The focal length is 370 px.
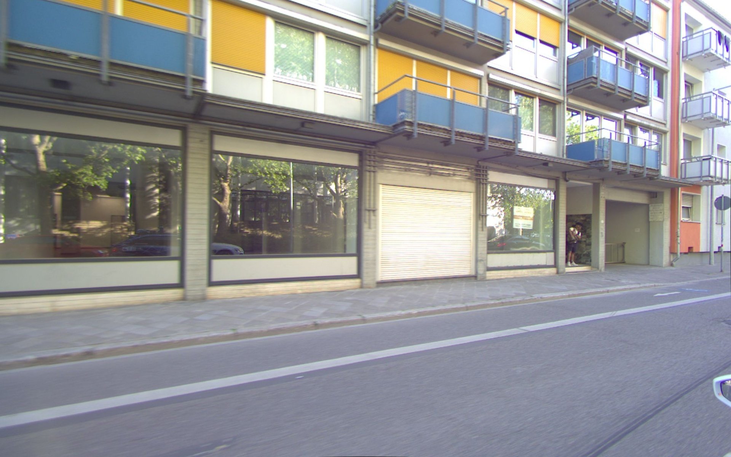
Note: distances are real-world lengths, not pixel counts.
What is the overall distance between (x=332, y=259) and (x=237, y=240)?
13837mm

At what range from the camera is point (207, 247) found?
769 centimetres

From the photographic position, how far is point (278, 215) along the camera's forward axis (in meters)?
15.4

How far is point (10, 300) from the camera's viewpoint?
618 cm

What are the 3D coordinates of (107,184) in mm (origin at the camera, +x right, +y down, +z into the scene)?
(-11588, -2016, 16675)

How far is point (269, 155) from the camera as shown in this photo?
328 inches

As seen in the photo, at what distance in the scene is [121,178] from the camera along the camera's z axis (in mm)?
15626

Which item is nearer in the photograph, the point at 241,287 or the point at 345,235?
the point at 241,287

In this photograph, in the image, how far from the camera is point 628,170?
13.6 meters

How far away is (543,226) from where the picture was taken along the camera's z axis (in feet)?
45.7

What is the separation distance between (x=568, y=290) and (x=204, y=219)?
30.1 feet

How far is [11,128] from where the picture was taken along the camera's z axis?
6.16 m

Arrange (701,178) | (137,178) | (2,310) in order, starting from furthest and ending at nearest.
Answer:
(701,178)
(137,178)
(2,310)

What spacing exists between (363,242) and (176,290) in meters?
4.30

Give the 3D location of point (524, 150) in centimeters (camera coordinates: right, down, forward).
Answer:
(468, -233, 1121)

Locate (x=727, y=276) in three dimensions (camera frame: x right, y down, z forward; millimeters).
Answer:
(13408, 1611, 14009)

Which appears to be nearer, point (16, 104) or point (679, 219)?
point (16, 104)

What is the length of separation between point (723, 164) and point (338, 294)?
20415 mm

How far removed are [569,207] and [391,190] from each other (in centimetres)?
970

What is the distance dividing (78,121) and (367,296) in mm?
6277

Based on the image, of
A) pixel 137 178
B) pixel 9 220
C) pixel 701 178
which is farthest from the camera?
pixel 701 178

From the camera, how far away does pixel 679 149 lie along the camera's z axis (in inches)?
763

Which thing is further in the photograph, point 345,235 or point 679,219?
point 679,219
